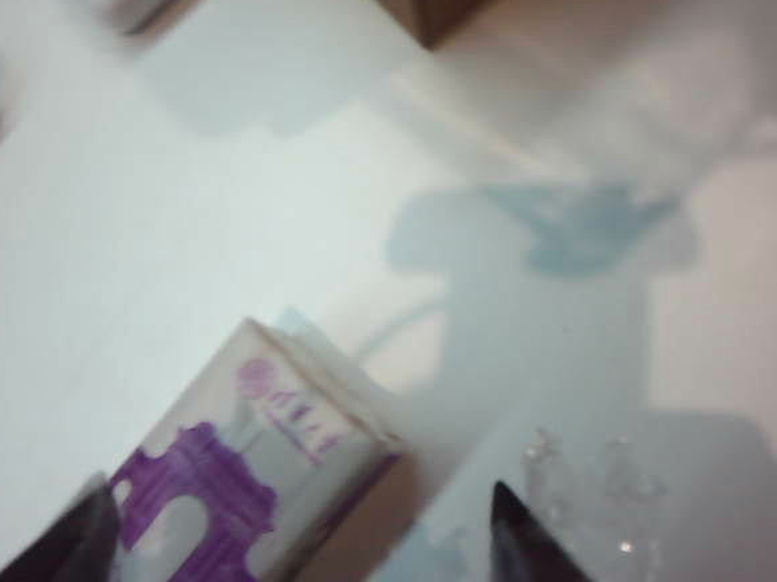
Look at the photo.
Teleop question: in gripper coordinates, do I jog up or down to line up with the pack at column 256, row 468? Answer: down
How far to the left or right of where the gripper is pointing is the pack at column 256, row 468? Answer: 0.6 in to the left
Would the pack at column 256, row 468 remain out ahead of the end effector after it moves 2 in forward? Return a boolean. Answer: false
